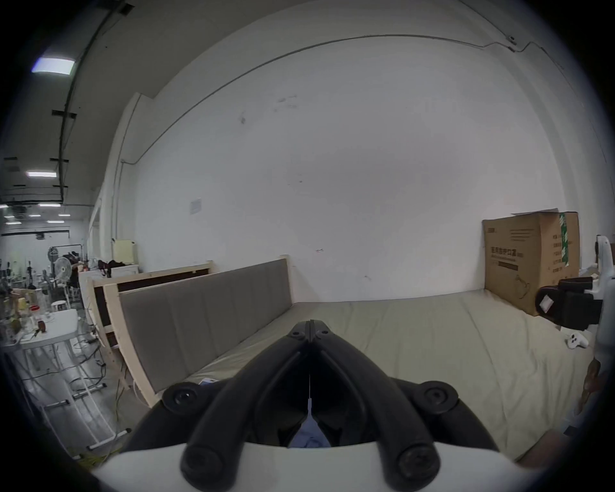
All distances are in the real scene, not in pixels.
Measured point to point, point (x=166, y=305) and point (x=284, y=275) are 0.87 m apart.
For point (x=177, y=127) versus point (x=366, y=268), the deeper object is point (x=177, y=127).
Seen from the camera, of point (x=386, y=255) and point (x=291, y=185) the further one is point (x=291, y=185).
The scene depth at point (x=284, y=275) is 1.30 m.
